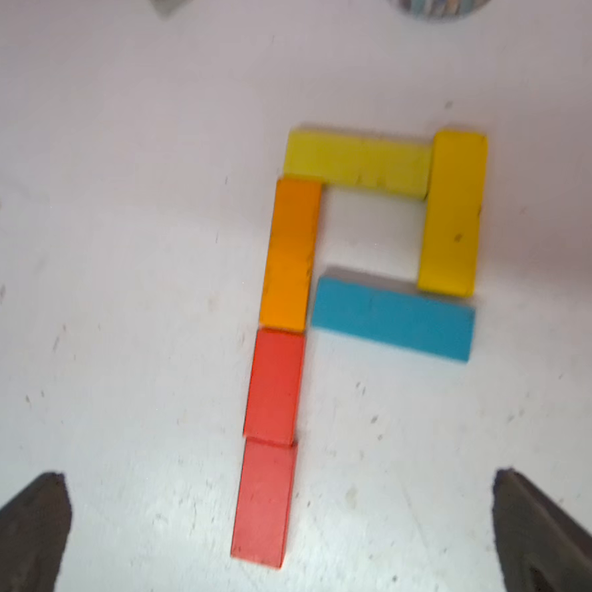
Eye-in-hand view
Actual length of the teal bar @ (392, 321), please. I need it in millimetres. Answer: 91 millimetres.
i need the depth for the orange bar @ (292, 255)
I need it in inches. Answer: 10.9 inches.
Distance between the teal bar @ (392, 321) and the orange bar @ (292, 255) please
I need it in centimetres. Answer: 7.0 centimetres.
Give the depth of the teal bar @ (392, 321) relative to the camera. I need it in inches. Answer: 10.3 inches.
